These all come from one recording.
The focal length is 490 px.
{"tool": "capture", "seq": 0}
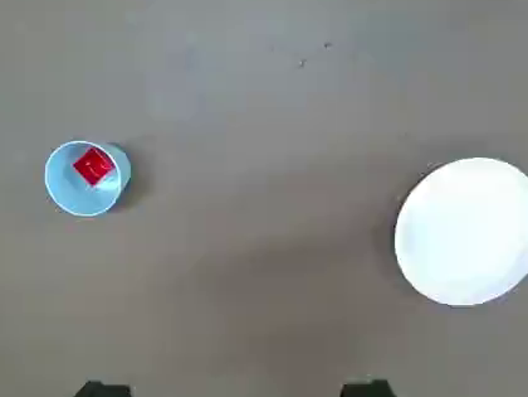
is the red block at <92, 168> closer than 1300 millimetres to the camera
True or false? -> True.
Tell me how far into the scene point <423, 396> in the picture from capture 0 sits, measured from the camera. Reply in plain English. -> Approximately 638 millimetres.
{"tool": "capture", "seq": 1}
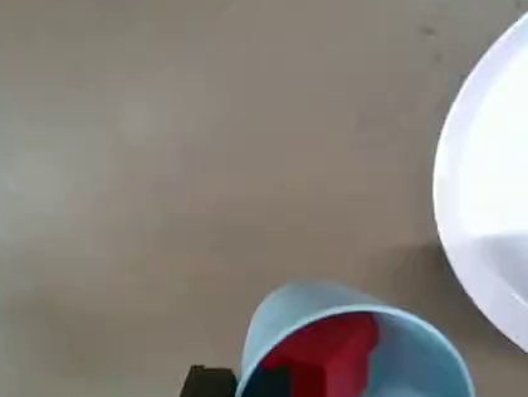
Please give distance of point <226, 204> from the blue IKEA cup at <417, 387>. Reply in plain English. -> The distance is about 214 millimetres.
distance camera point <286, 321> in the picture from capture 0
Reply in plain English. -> Estimated at 615 millimetres.
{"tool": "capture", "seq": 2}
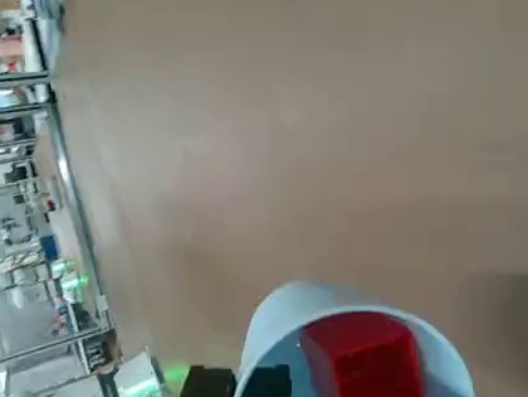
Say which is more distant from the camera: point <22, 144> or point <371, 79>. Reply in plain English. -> Point <22, 144> is deeper.
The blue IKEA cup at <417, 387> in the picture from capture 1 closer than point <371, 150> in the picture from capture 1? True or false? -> True.
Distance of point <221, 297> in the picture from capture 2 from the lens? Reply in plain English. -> It's 671 millimetres away.
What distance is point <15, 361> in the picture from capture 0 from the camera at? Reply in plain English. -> Maybe 622 millimetres.
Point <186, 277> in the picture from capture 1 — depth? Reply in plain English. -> About 411 millimetres.
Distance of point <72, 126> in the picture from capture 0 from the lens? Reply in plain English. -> Close to 565 millimetres.
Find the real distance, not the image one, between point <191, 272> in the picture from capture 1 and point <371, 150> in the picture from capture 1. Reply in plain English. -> Somewhere around 201 millimetres.
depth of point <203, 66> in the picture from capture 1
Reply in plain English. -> The camera is 324 millimetres from point <203, 66> in the picture from capture 1.
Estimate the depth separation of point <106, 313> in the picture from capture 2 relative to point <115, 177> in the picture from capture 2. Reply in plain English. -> My estimate is 1115 millimetres.
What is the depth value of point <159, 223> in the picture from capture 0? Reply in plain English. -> Around 588 millimetres.
